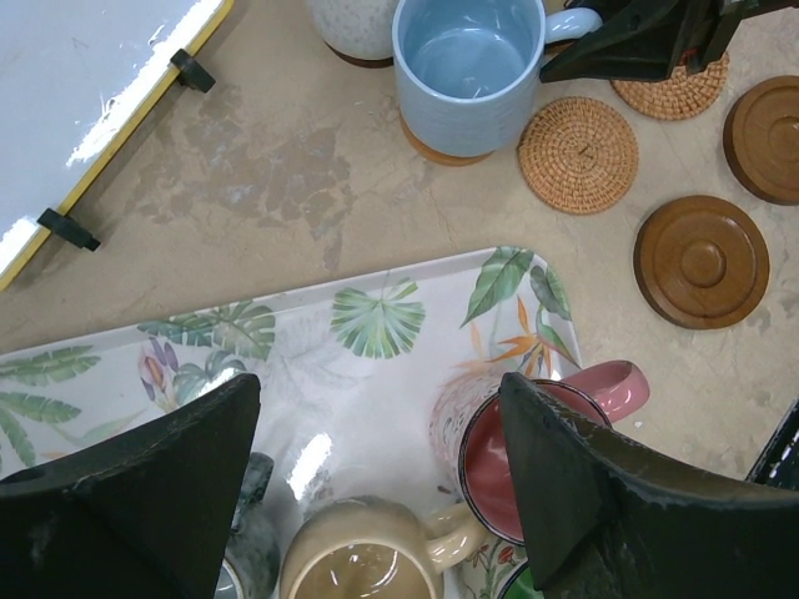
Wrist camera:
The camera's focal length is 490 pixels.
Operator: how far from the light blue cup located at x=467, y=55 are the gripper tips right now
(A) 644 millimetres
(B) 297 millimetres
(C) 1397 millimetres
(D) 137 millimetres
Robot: B
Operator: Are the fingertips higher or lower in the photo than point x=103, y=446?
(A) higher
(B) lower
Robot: A
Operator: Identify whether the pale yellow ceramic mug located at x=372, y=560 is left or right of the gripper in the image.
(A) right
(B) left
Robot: B
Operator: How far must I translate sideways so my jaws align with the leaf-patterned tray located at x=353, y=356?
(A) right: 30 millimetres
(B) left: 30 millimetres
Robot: B
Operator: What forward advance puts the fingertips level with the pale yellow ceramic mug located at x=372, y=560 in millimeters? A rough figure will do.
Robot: 12 millimetres
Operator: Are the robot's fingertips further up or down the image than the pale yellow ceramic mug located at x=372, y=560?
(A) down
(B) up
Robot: B
